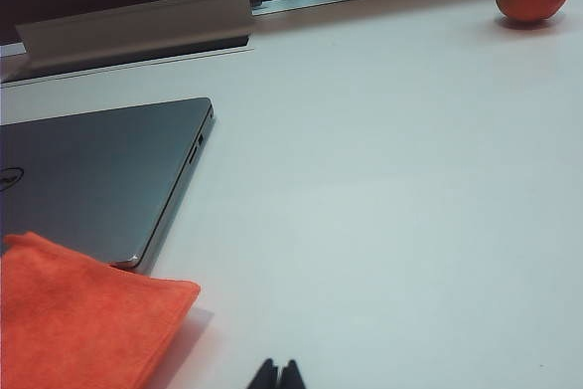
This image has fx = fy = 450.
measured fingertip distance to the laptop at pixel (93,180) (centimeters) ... 32.2
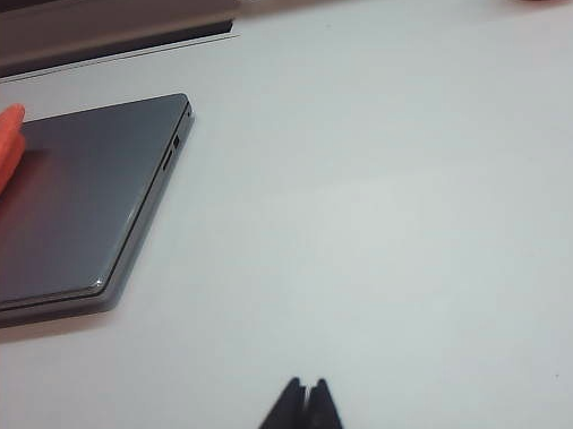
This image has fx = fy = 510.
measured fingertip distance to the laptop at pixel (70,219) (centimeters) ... 29.4
